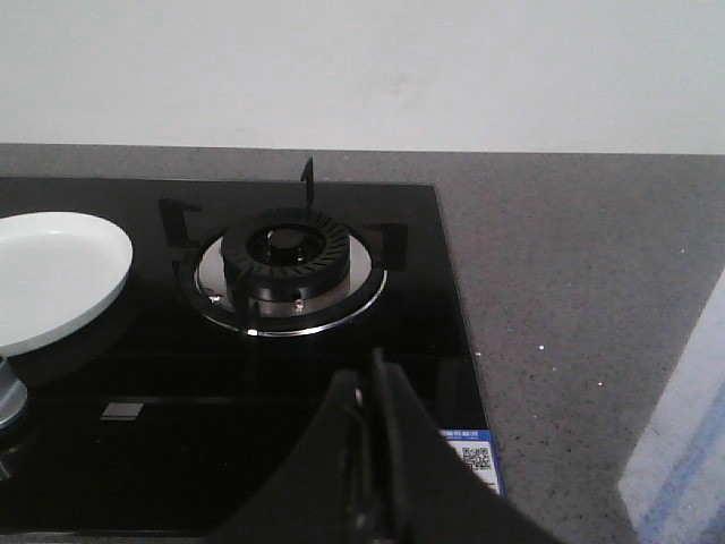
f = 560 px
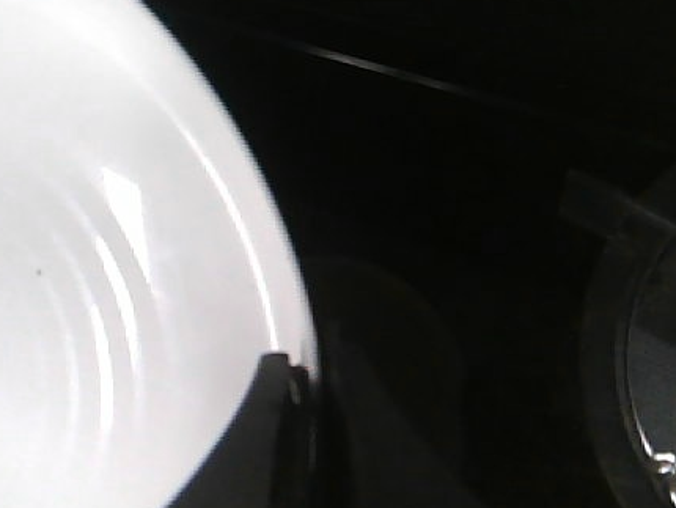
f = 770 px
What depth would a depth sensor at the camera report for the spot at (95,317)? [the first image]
43.9 cm.
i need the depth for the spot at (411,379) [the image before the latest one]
39.4 cm.
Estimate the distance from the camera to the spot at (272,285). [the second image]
12.5 cm.
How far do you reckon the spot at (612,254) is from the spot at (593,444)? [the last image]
6.3 cm.
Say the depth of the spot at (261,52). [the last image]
32.0 cm.
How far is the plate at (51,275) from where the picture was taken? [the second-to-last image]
47.5 cm.
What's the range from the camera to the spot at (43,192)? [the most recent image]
13.4 cm.
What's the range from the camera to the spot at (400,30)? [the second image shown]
30.9 cm.
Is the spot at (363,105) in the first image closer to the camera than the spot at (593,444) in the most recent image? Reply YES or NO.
NO.
